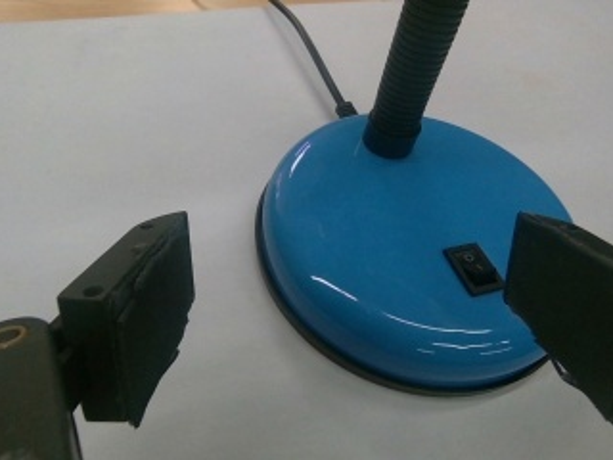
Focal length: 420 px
The image puts the black rocker switch at pixel <474, 267> at a depth of fifteen centimetres.
The distance of the black rocker switch at pixel <474, 267> from the spot at pixel <280, 294> is about seven centimetres.
The spot at pixel <500, 223> is at a depth of seventeen centimetres.
In terms of distance to the camera, between the spot at pixel <297, 127> and the spot at pixel <564, 232> the larger belongs to the spot at pixel <297, 127>.
Looking through the camera, the spot at pixel <280, 294> is about sixteen centimetres away.
Out of the spot at pixel <136, 353> and the spot at pixel <154, 407>, closest to the camera is the spot at pixel <136, 353>.
